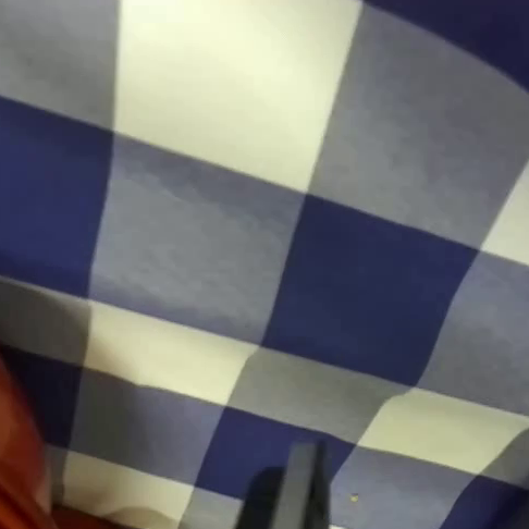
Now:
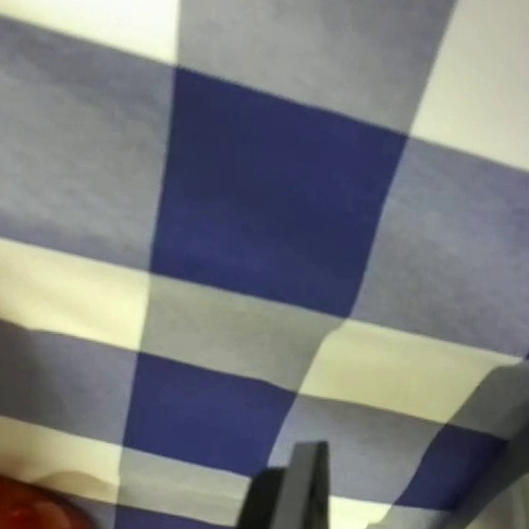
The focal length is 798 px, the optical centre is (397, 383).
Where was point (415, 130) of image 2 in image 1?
[484, 246]
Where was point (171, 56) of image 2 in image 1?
[304, 187]
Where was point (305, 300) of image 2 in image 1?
[379, 371]
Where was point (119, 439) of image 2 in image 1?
[192, 480]
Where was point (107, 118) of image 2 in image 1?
[245, 228]
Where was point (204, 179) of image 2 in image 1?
[312, 275]
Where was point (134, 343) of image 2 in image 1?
[223, 399]
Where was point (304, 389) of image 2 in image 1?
[362, 442]
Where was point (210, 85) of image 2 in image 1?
[331, 208]
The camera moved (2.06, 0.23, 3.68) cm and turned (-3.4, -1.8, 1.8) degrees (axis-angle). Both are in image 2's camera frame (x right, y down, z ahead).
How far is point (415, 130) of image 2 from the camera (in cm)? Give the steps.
Same point in image 1: (484, 246)
Lens distortion: small
Corrected for the turn = (484, 246) rotated by (3.4, 1.8, -1.8) degrees = (506, 193)
Disparity in x = 506 − 415 = 91 px
Pixels from centre = 506 − 397 = 109 px
Depth = (focal length × move right − pixels from centre × move ahead) / disparity = (798 × 2.06 − 109 × 3.68) / 91 = (1643.88 − 401.12) / 91 = 1242.76 / 91 = 13.7 cm
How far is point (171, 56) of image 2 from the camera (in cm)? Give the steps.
Same point in image 1: (304, 187)
Lens distortion: small
Corrected for the turn = (304, 187) rotated by (3.4, 1.8, -1.8) degrees = (321, 139)
Disparity in x = 321 − 171 = 150 px
Pixels from centre = 321 − 397 = -76 px
Depth = (focal length × move right − pixels from centre × move ahead) / disparity = (798 × 2.06 − (-76) × 3.68) / 150 = (1643.88 − (-279.68)) / 150 = 1923.56 / 150 = 12.8 cm
